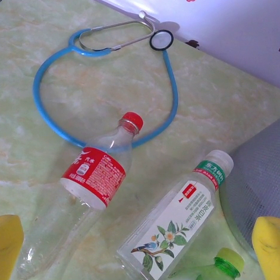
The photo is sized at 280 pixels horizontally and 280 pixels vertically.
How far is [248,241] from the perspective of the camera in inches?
12.54

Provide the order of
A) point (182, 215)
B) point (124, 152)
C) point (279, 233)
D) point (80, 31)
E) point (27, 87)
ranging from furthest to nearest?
point (80, 31)
point (27, 87)
point (124, 152)
point (182, 215)
point (279, 233)

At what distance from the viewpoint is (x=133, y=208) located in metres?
0.308

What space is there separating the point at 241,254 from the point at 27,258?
0.280 meters

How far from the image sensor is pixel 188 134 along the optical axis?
1.280ft

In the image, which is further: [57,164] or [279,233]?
[57,164]

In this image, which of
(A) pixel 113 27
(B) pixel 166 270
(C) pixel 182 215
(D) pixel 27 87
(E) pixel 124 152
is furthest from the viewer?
(A) pixel 113 27

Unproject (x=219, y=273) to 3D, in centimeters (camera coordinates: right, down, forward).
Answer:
(8.8, 14.8, 25.9)

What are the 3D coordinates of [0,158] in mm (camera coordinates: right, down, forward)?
(-171, 22, 279)

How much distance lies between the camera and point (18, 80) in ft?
1.083

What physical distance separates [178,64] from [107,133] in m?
0.239

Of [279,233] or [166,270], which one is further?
[166,270]

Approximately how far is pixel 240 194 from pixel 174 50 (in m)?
0.299

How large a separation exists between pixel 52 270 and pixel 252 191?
0.859ft

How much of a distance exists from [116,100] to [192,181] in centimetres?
17.5

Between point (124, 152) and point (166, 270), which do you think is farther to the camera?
point (124, 152)

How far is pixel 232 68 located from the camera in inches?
19.94

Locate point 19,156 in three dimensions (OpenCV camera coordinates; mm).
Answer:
(-151, 21, 288)

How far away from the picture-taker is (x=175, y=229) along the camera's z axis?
252 millimetres

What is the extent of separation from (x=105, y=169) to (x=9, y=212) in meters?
0.120

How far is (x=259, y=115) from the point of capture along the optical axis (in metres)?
0.470

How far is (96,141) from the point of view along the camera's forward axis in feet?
0.910

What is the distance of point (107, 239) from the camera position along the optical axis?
0.281m
